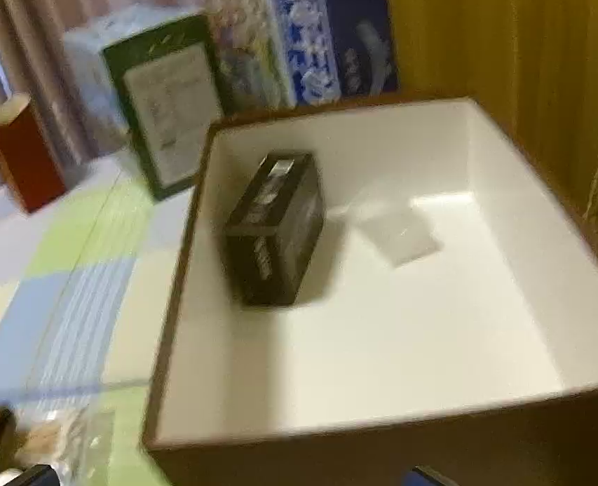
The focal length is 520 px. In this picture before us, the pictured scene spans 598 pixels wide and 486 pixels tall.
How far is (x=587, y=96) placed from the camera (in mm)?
781

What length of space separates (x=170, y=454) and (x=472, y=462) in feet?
0.444

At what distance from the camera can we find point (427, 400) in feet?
1.097

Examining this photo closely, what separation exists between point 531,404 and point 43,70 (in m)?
1.559

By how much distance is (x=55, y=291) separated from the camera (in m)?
0.503

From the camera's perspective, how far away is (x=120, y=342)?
0.426m

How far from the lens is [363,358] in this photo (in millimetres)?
374

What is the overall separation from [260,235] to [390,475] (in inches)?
8.24

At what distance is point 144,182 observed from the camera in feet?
1.985

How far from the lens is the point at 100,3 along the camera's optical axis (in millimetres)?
1303

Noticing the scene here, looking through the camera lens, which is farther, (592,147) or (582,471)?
(592,147)

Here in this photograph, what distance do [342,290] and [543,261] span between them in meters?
0.166

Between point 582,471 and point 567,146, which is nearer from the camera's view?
point 582,471

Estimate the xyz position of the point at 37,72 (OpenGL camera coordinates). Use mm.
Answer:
(-741, 538, -1364)

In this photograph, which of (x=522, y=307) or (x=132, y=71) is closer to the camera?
(x=522, y=307)

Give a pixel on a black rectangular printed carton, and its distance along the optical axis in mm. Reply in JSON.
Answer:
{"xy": [279, 228], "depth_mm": 388}

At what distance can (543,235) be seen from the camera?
1.129 ft

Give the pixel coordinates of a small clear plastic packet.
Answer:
[402,238]

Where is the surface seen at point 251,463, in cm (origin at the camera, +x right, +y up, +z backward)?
(-1.9, -9.2, -20.7)
